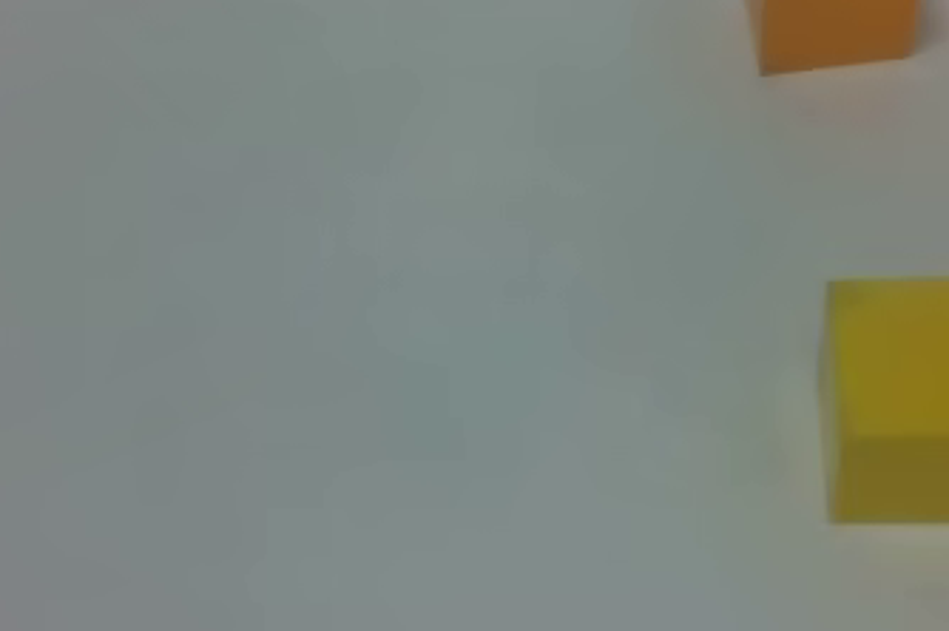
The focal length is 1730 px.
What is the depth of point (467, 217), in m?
0.425
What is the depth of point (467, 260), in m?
0.417
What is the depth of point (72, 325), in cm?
41.0
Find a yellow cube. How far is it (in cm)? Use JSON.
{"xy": [924, 353], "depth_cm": 34.8}
